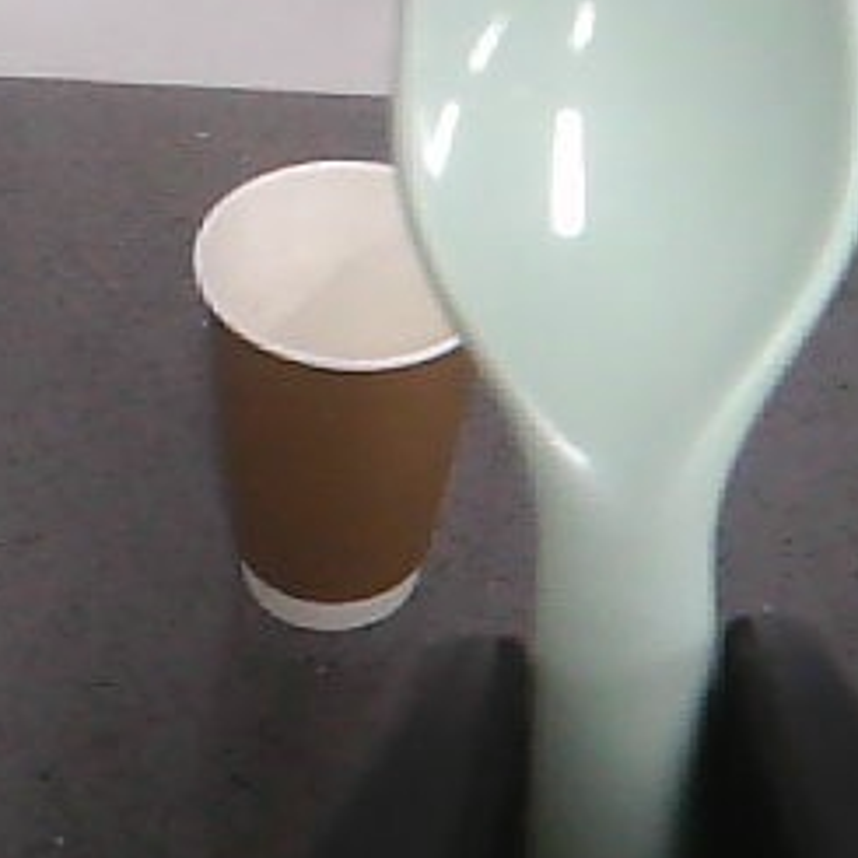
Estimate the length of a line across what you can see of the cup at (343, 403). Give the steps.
Real span: about 14.4 cm
Opposite edges: (309, 167), (376, 620)
Apparent span = sqrt((376 - 309)^2 + (620 - 167)^2) = 458 px
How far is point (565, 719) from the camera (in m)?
0.111
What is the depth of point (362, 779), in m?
0.096
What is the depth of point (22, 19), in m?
0.726
